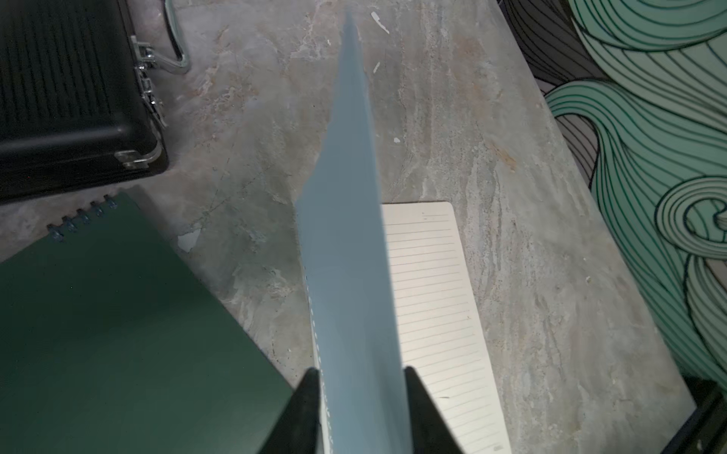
Operator: Pushing it toward the image centre, which direction does the black case near column 74, row 112 go: right or left?
Robot: Right.
Operator: Which way in the image would the dark green notebook near column 132, row 367 need to slide to cover the beige notebook near column 437, row 317, right or left?
Robot: Right.
Operator: A list sorted from nearest to farthest from the camera puts the beige notebook near column 437, row 317 before the dark green notebook near column 132, row 367. Is that order wrong or correct?
Robot: Wrong.
Operator: Would a depth camera at this viewpoint give the dark green notebook near column 132, row 367 a greater depth reading than the beige notebook near column 437, row 317?
Robot: No.
Operator: In a horizontally flipped copy of this photo, which side of the beige notebook near column 437, row 317 would the dark green notebook near column 132, row 367 be on: right or left?
Robot: Right.
